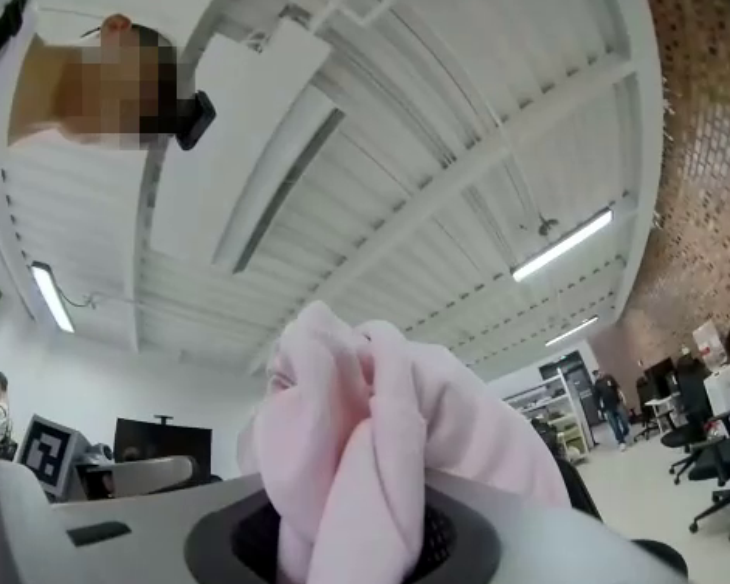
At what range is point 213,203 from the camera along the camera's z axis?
127.5 cm

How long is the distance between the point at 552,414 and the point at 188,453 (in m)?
6.558

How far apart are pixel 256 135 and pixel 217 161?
0.264 meters

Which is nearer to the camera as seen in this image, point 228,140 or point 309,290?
point 228,140

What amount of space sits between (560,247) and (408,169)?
1.589m

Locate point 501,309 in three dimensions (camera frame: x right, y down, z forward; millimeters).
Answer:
(2192, 213, 3483)

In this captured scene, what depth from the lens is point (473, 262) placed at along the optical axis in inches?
102.04

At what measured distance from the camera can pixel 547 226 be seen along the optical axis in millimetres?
1750

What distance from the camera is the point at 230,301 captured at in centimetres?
244.9

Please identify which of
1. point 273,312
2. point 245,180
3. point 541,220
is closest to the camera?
point 245,180

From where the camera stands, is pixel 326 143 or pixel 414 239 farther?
pixel 414 239

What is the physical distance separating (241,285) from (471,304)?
2892mm

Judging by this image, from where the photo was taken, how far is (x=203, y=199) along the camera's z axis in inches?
48.66

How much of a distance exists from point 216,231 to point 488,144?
198.0cm

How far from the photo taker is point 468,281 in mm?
2857

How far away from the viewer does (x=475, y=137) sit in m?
1.533

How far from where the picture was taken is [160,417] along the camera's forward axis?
2083mm

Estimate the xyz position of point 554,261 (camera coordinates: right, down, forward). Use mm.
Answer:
(2505, -504, 2695)

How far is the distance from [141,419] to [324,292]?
3117 mm

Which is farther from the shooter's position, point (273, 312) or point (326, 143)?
point (273, 312)

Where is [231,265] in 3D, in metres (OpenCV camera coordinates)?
(-1.025, -0.233, 1.670)

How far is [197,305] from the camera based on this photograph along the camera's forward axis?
2.388 meters

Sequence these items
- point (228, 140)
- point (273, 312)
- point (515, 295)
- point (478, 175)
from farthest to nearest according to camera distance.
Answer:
point (515, 295) > point (273, 312) > point (478, 175) > point (228, 140)
